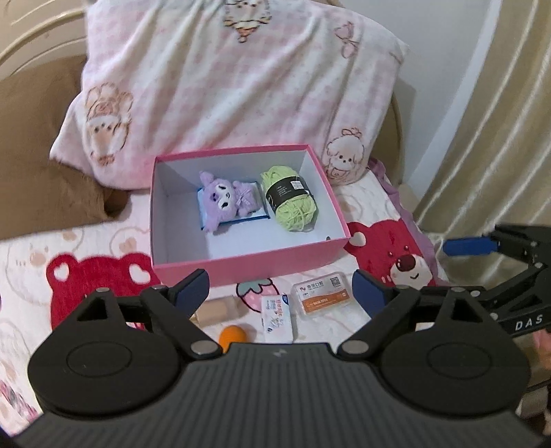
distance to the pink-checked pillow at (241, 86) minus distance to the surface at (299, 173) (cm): -13.4
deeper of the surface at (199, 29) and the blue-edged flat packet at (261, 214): blue-edged flat packet at (261, 214)
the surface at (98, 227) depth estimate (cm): 40.4
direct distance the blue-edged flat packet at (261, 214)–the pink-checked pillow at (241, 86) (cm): 23.5
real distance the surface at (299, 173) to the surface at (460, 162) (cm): 49.6
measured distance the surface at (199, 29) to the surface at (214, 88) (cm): 10.8
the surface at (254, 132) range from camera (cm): 45.8
